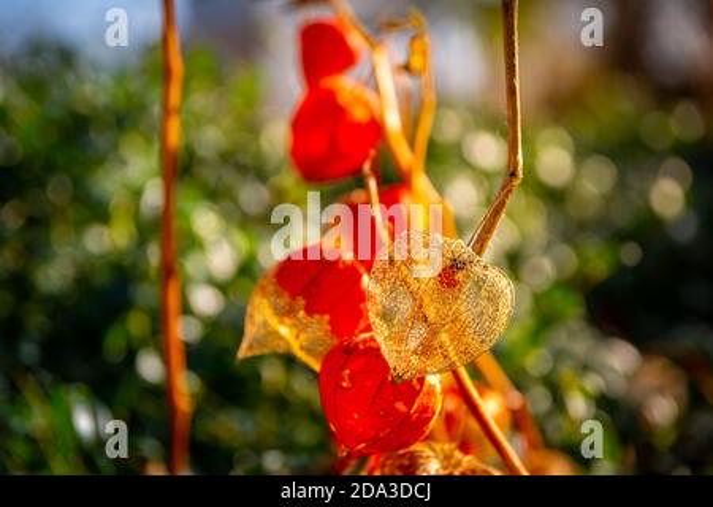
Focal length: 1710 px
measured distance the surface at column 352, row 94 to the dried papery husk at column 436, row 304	16 cm
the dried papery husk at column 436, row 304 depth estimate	53 cm
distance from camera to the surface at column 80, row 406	77 cm
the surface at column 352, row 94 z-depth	67 cm
